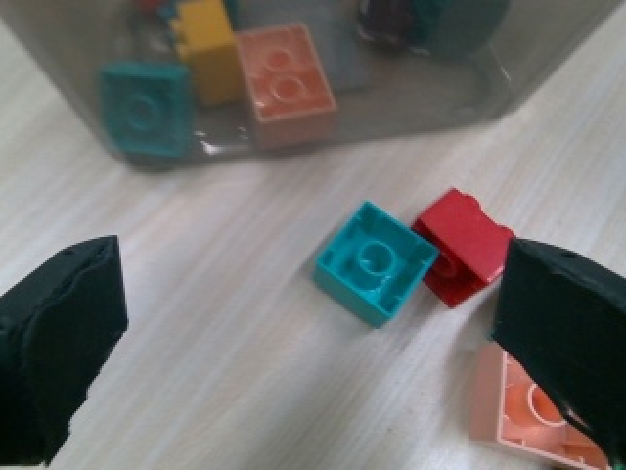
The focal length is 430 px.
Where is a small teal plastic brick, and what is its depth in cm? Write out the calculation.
Pixel: (372, 263)
Edges: (341, 304), (401, 224)
Size in the image = √((401 - 341)² + (304 - 224)²) = 100 px
Real size ≈ 3.6 cm
Depth = focal length · real size / size in the image = 430 · 3.6 / 100 = 15.5 cm
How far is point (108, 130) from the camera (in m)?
0.158
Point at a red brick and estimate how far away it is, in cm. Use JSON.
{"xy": [462, 243], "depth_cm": 14.2}
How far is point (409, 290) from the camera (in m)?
0.142
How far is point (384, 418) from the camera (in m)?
0.148
